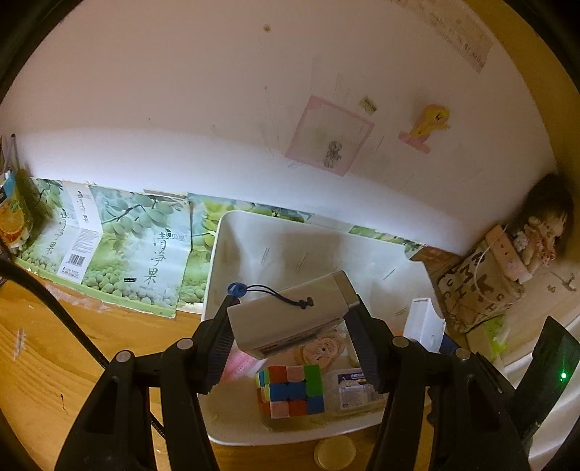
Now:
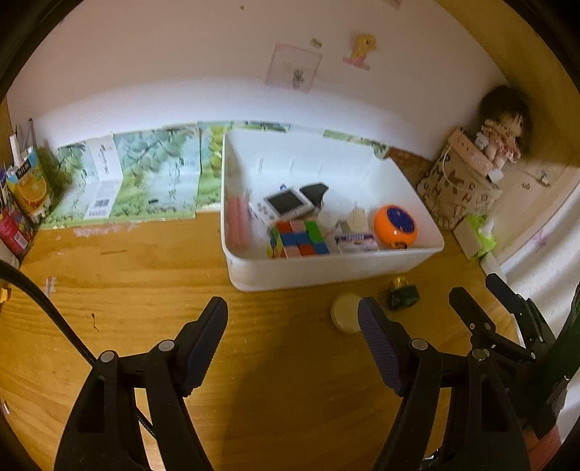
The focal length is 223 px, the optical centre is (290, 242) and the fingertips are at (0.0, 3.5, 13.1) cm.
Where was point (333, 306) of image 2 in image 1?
[319, 445]
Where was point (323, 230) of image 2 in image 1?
[325, 361]
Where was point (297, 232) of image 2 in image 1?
[293, 381]
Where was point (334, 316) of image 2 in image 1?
[317, 457]
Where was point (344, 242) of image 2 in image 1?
[347, 382]
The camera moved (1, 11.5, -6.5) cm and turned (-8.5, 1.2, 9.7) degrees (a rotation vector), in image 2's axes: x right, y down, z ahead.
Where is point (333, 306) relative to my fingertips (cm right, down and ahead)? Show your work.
Same point in image 1: (319, 445)
Lens distortion: too large to triangulate
Depth by eye ≈ 26.6 cm
Right of the camera ≈ 5.3 cm
Down from the camera ≈ 8.0 cm
Offset = (right, down, depth) − fingertips = (5.3, 8.0, 26.6) − (0.0, 3.5, 13.1) = (5.3, 4.5, 13.5) cm
If I closed now, would that point be between the fingertips? no
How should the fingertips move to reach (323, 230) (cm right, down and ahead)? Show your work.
Same point in image 1: (325, 361)
Lens distortion: too large to triangulate
Depth by eye ≈ 31.5 cm
Right of the camera = (x − centre x) × depth / focal length = (323 − 290) × 31.5 / 223 = 4.7 cm
Down from the camera = (y − centre y) × depth / focal length = (230 − 242) × 31.5 / 223 = -1.7 cm
Offset = (right, down, depth) − fingertips = (4.7, -1.7, 31.5) − (0.0, 3.5, 13.1) = (4.7, -5.2, 18.4) cm
If I closed now, would that point be between the fingertips? no
